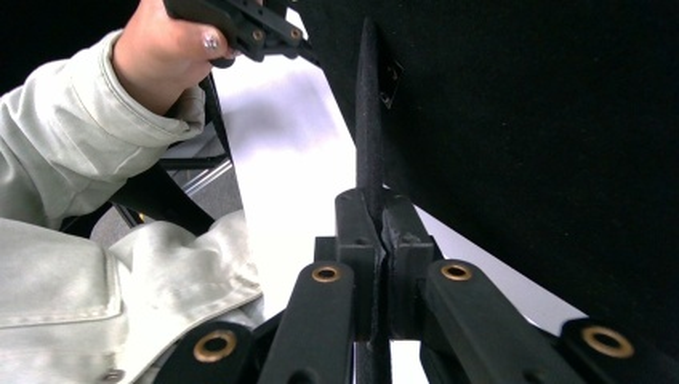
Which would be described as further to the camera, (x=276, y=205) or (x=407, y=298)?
(x=276, y=205)

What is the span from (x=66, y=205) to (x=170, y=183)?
0.145 metres

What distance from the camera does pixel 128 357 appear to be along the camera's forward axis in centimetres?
24.6

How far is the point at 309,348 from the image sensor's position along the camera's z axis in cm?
5.2

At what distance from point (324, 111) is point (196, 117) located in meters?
0.137

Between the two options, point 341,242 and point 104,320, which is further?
point 104,320

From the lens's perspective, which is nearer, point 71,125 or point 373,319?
point 373,319

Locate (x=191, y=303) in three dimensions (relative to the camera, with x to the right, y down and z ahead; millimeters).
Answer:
(-117, 89, 276)

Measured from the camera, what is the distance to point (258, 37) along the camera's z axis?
20.6cm

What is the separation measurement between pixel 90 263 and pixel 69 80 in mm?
162

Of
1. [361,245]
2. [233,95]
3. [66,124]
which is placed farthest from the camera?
[233,95]

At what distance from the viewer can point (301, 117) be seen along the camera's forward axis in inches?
12.80

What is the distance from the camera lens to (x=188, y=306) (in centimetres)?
27.1

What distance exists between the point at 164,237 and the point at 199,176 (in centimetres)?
118.9

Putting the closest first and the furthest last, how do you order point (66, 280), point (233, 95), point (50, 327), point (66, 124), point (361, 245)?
point (361, 245)
point (50, 327)
point (66, 280)
point (66, 124)
point (233, 95)

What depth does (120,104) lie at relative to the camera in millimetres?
297

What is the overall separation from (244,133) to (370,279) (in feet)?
1.012

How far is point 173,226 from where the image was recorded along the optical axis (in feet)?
1.392

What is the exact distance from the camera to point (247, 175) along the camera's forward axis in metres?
0.327

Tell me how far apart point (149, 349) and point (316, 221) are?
14.7 cm

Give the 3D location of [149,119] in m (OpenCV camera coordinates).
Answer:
(-0.169, -0.065, 0.309)

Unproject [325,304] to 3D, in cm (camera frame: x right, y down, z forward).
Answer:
(-0.2, 2.0, 6.1)

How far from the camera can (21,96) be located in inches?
12.79
